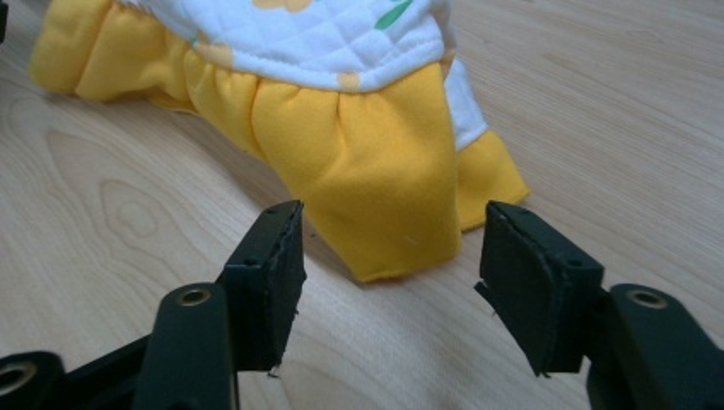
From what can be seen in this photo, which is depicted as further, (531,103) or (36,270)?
(531,103)

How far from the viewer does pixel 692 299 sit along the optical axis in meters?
0.14

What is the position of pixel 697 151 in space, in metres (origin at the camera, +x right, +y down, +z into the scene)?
(0.160, -0.025, 0.176)

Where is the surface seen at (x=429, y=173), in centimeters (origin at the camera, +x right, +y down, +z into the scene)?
(2.2, -1.0, 12.2)

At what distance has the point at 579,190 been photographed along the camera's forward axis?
0.17 meters

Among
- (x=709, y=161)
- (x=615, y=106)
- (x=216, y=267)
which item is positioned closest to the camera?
(x=216, y=267)

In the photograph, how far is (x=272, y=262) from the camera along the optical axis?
7.2cm

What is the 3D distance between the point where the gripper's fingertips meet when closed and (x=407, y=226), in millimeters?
20

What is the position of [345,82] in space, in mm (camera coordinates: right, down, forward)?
(-5, -42, 127)

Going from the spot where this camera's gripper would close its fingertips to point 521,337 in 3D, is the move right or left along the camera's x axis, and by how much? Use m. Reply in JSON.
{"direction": "right", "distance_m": 0.027}

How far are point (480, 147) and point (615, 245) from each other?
6.7 cm

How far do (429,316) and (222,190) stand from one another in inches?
4.21

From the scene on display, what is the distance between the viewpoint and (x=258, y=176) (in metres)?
0.17

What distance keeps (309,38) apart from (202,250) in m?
0.09

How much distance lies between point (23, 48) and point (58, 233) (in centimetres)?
16.9

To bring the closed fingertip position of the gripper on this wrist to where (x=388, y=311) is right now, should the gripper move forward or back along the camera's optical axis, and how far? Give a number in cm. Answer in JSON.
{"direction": "forward", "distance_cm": 2.5}

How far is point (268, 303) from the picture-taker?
0.07 meters

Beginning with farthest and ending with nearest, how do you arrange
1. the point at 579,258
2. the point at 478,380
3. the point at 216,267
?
the point at 216,267, the point at 478,380, the point at 579,258

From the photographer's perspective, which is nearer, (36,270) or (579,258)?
(579,258)

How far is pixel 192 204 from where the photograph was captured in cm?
16.8

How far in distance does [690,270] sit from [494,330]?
0.08 m

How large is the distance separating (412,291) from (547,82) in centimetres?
14.8

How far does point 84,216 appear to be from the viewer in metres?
0.17

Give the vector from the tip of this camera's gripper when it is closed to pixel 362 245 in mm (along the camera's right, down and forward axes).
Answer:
(-8, 8, 24)

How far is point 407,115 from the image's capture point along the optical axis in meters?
0.12

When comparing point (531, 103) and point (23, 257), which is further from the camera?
point (531, 103)

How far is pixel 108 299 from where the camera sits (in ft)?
0.47
